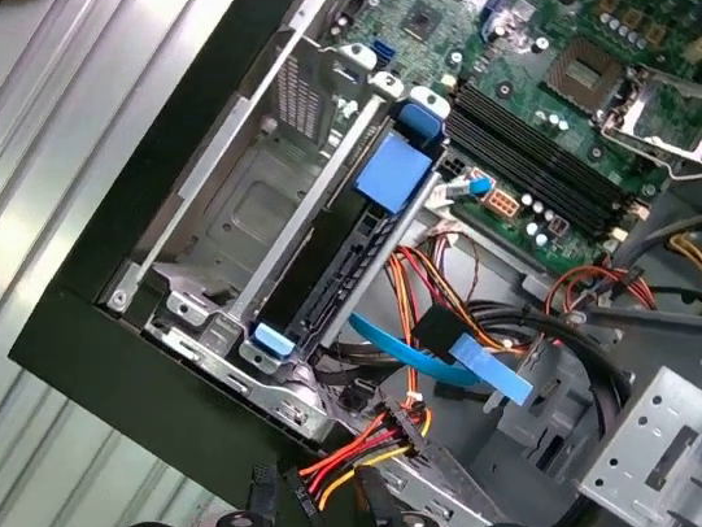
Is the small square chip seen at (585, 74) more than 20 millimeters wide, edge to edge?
Yes

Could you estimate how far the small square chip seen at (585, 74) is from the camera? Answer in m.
I'd say 0.341 meters.

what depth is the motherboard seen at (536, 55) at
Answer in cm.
34.2 centimeters or so.

